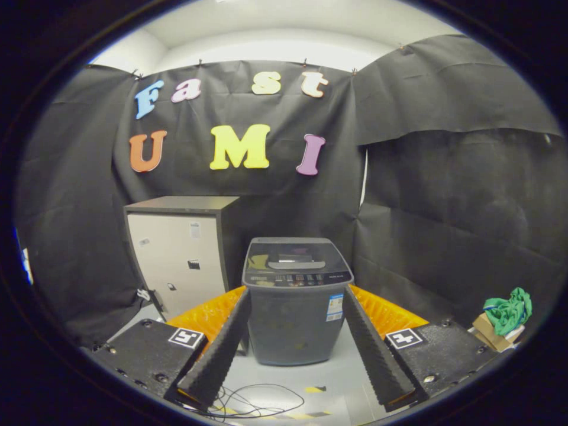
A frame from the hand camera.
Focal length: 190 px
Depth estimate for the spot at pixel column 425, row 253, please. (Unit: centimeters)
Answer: Approximately 67.7 cm
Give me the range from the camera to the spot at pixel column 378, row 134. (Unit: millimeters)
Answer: Approximately 947 mm
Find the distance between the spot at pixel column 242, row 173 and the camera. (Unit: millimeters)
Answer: Approximately 1045 mm
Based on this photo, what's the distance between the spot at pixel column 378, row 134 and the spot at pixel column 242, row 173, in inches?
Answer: Approximately 33.6 in
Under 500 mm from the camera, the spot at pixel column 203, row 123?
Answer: No
